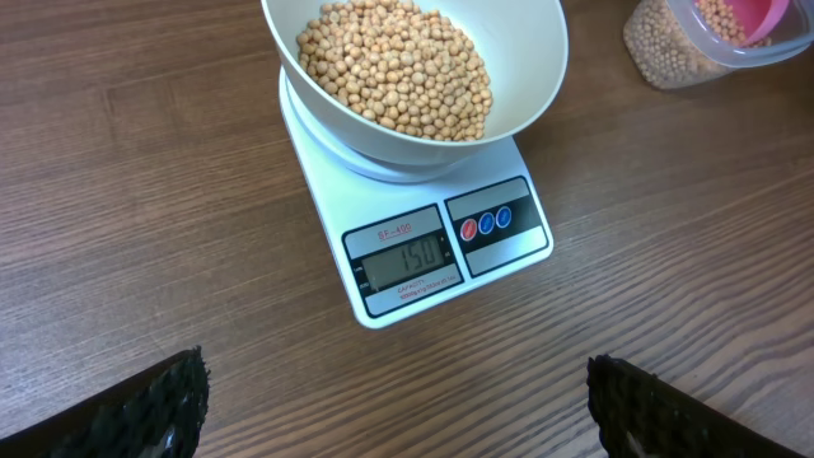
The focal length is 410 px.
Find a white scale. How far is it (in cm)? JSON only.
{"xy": [436, 228], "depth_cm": 27.1}
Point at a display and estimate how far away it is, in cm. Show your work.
Location: (413, 258)
Edge pixels: (367, 276), (439, 249)
Apparent size = √((439 - 367)² + (276 - 249)²) = 77 px
Actual size ≈ 5.0 cm
Distance from the camera = focal length · actual size / apparent size = 410 · 5.0 / 77 = 26.6 cm
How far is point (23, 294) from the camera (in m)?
0.221
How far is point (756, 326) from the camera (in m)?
0.344
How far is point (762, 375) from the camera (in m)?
0.332
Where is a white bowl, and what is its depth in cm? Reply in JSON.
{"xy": [515, 31], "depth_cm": 26.3}
